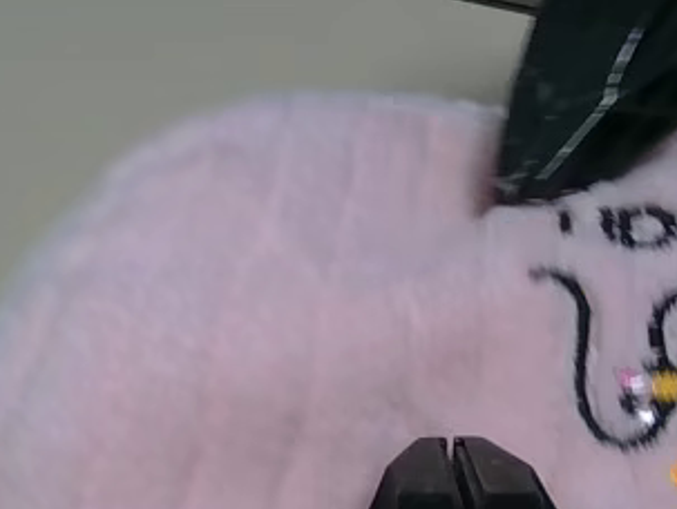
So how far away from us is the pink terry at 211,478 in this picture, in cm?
about 11.3 cm

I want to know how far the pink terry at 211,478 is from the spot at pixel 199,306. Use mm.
about 25 mm

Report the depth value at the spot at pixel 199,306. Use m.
about 0.125 m

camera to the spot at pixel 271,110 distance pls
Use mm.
about 162 mm

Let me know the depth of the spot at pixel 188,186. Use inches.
about 5.7 in

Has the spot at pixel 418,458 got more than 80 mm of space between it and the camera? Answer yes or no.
yes

